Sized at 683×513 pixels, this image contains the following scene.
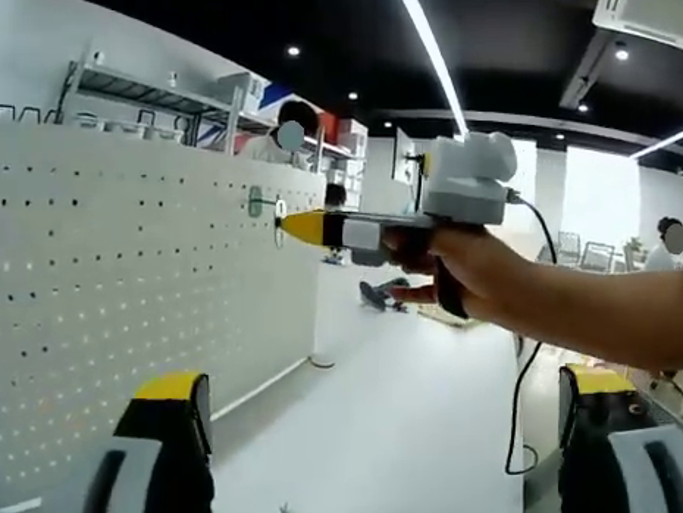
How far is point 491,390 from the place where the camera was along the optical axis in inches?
20.07

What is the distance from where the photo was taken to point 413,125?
5.534m

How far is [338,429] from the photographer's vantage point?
410mm

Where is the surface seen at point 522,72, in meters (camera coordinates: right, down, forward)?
(2.188, -2.260, 2.862)

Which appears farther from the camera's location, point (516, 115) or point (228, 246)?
point (516, 115)

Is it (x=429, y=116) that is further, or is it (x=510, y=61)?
(x=429, y=116)

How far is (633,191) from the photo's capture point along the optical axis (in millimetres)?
3726

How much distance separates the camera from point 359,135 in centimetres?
471.9

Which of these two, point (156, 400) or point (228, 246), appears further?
point (228, 246)

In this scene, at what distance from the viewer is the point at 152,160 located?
266 mm

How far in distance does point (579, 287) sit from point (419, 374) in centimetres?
46.7

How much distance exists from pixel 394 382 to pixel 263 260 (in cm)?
32.9

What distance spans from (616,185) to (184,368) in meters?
6.430

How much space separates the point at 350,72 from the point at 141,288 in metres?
4.351

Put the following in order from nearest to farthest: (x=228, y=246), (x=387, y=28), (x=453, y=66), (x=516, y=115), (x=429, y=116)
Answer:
(x=228, y=246), (x=387, y=28), (x=453, y=66), (x=516, y=115), (x=429, y=116)

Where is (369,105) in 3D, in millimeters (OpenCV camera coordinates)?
(437, -2613, 4920)

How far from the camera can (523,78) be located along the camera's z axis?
9.883 ft

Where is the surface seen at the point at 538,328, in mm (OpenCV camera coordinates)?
(143, 57, 192)

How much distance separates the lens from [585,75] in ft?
7.562

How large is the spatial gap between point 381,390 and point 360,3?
3058 millimetres

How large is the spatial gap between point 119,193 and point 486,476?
527 millimetres

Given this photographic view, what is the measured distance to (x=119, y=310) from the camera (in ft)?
0.845

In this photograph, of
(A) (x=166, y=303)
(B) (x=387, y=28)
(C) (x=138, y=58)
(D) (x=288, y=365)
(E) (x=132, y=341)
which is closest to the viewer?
(E) (x=132, y=341)
